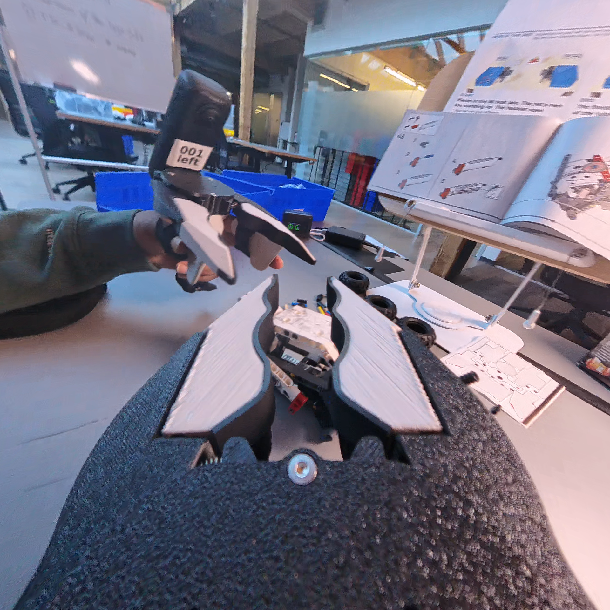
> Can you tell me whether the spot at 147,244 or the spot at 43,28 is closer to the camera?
spot at 147,244
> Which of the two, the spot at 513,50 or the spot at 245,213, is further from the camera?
spot at 513,50
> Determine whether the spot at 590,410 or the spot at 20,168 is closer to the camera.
spot at 590,410
